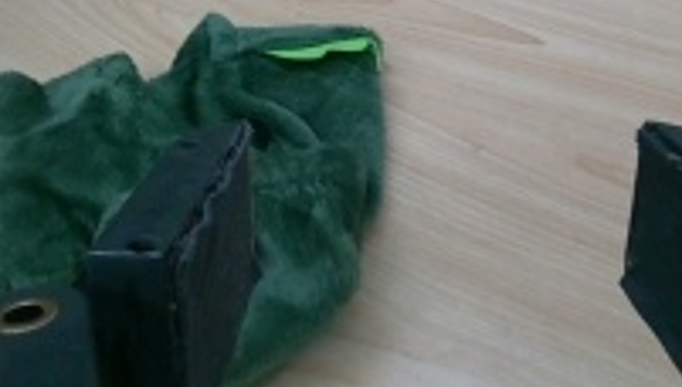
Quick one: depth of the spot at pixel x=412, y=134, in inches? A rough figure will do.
It's about 11in away.

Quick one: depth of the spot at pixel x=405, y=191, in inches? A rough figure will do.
It's about 10in away.

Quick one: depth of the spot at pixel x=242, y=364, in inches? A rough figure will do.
It's about 8in away.

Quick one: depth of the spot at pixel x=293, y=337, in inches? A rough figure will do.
It's about 8in away.

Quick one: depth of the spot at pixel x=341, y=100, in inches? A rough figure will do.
It's about 11in away.

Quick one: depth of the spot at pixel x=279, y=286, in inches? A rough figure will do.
It's about 8in away.

